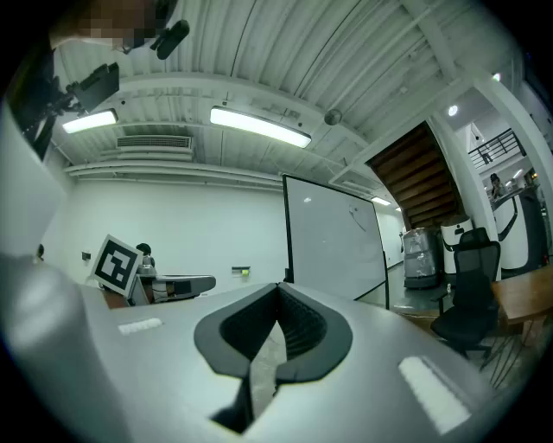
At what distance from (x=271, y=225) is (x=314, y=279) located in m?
1.805

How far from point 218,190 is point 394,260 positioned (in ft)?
17.738

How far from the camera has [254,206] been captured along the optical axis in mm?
2440

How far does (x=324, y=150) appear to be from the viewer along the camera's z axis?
6.716ft

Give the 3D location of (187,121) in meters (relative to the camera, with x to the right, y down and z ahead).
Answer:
(-1.223, -1.315, 1.299)

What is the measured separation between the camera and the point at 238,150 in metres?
1.964

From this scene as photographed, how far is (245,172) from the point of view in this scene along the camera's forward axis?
6.581ft

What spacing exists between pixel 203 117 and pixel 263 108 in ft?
2.571

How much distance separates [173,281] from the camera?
14.7cm

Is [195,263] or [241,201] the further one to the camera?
[241,201]

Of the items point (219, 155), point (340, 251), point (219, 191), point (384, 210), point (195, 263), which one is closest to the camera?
point (340, 251)

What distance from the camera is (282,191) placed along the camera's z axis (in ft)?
9.136

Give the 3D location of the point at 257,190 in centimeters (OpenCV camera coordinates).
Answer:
(-40.5, -57.6, 257.1)

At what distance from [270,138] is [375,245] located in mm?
1727

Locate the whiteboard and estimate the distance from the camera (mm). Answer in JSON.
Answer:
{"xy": [337, 239], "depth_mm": 866}

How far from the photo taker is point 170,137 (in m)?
1.329

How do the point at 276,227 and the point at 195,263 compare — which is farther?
the point at 276,227

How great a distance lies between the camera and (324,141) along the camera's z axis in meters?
1.849
